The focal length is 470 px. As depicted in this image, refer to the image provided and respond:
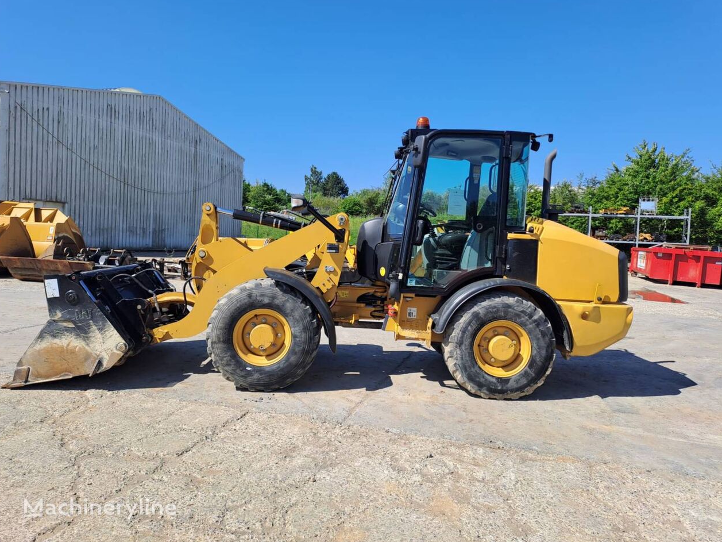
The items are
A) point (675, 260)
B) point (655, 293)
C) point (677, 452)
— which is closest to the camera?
point (677, 452)

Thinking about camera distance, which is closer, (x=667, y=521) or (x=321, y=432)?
(x=667, y=521)

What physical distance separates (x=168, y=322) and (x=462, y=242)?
3258 mm

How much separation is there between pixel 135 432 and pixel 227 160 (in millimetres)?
26406

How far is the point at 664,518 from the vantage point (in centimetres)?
267

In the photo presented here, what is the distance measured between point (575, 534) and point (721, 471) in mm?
1601

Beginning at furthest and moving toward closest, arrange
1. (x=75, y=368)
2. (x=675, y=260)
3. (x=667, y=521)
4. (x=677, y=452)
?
(x=675, y=260), (x=75, y=368), (x=677, y=452), (x=667, y=521)

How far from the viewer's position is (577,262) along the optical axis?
455cm

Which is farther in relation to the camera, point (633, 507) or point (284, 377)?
point (284, 377)

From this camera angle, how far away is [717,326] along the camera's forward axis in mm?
9533

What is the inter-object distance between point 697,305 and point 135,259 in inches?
541

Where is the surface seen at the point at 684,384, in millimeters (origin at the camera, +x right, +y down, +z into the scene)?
(3742, 1306, 5453)

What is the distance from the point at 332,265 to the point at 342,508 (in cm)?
253

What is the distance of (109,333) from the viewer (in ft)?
14.0

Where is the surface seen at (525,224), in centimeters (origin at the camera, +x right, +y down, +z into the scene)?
(166, -47, 474)

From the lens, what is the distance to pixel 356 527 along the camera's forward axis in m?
2.46

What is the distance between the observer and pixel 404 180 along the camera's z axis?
4.90 meters

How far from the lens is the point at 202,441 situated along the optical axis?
3364 millimetres

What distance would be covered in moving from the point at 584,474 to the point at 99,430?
3435 millimetres

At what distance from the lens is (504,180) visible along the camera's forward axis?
15.1 ft

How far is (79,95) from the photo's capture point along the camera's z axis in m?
18.8

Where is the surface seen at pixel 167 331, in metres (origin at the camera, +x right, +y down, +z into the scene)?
(-1.92, 0.60, 4.66)
